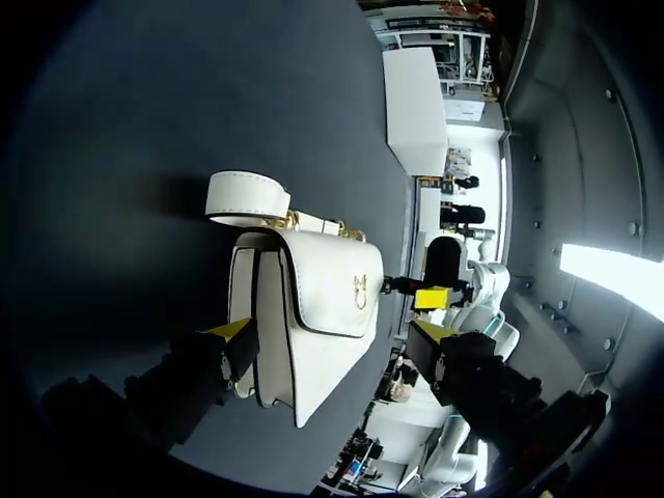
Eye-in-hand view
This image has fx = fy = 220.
How far does the camera sit from the bag seen at x=323, y=281? Roughly is fine. Roughly 14 centimetres.
If I drew a straight line from the bag seen at x=323, y=281 to the spot at x=341, y=115, how long would it be? Roughly is fine. Roughly 24 centimetres.
Please report how much more distance separates the camera from the spot at x=496, y=204 than from the spot at x=247, y=326. Roughly is fine. Roughly 401 centimetres.
Tell me how far into the scene the spot at x=194, y=237 sits, measured from the camera. Roughly is fine. Roughly 11 centimetres.
Can you see whether the spot at x=313, y=246 or the spot at x=466, y=294 is farther from the camera? The spot at x=466, y=294.
Which one is more distant from the lens: the spot at x=326, y=328 or the spot at x=341, y=115? The spot at x=341, y=115.
How much distance lies between the spot at x=326, y=328 and the spot at x=194, y=237, point to point? Roughly is fine. Roughly 10 centimetres.
